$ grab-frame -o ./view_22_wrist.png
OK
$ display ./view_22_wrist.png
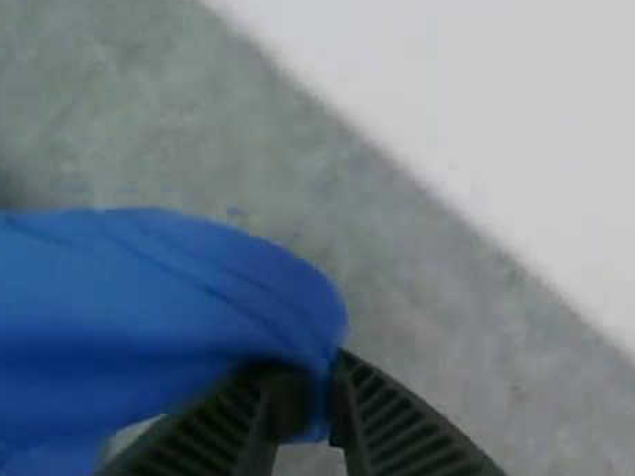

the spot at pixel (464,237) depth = 37.6 cm
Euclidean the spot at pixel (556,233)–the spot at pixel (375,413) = 29.8 cm
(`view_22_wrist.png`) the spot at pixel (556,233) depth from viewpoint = 36.8 cm
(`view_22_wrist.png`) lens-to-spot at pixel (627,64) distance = 26.8 cm
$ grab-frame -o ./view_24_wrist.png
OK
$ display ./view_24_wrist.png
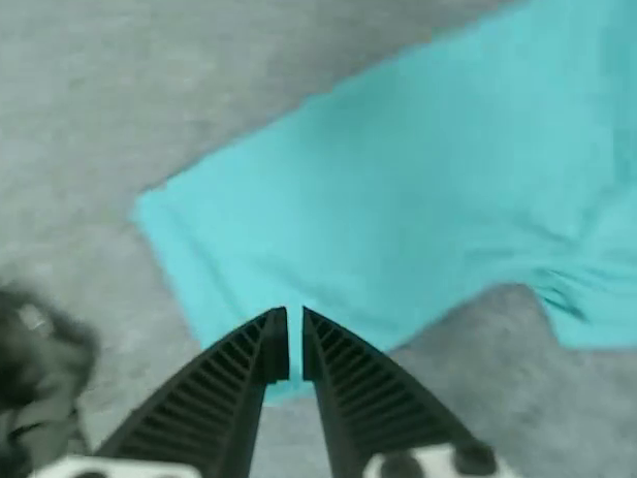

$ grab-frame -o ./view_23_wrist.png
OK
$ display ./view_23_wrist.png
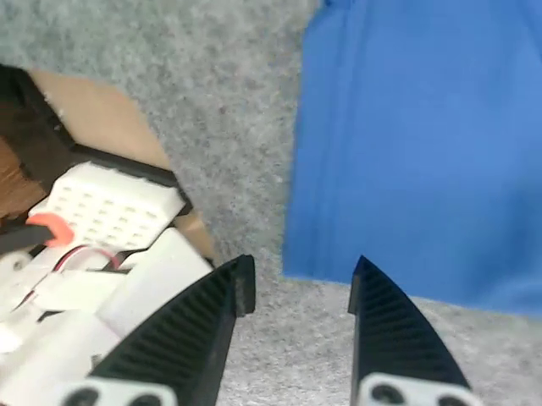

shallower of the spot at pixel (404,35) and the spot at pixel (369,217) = the spot at pixel (404,35)
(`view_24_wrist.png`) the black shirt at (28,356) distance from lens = 28.0 cm
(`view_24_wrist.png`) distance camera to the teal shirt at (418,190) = 26.3 cm
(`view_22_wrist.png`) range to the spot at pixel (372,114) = 34.5 cm
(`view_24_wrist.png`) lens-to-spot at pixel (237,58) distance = 27.7 cm
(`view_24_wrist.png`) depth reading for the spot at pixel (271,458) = 27.6 cm
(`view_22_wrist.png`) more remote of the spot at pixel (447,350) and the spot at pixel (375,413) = the spot at pixel (447,350)
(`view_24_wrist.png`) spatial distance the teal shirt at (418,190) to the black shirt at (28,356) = 25.2 cm
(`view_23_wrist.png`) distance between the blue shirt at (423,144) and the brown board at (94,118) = 13.9 cm
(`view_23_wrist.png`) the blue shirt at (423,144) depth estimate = 13.0 cm
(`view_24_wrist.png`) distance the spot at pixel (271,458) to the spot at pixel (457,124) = 22.1 cm
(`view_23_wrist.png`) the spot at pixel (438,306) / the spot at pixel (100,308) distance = 14.2 cm
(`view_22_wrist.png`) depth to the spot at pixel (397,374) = 31.9 cm
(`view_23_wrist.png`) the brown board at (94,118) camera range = 17.1 cm
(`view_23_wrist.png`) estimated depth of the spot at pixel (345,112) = 13.2 cm
